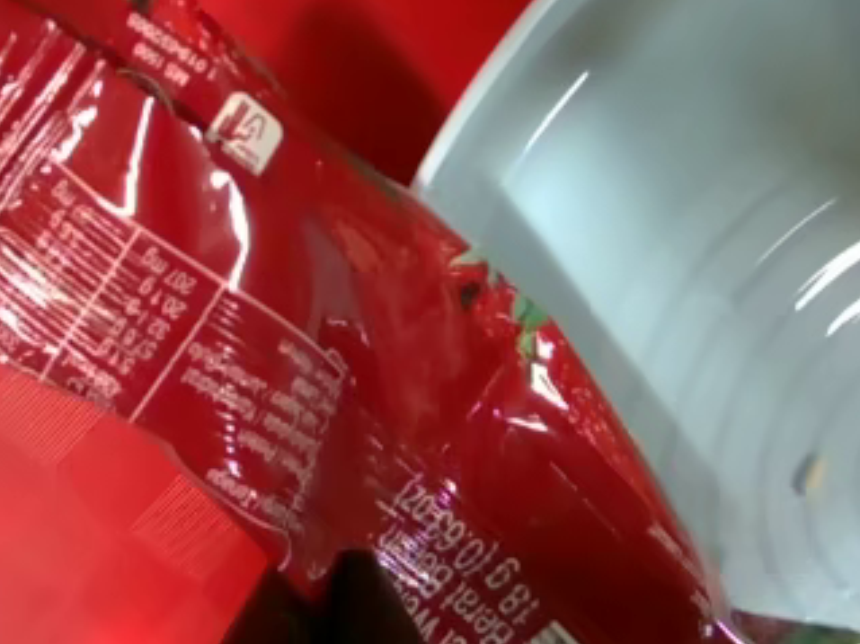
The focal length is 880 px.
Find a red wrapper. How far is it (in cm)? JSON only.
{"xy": [179, 257], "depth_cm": 8.2}
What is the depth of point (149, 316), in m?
0.08
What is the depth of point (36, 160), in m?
0.08
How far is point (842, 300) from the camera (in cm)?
11.2
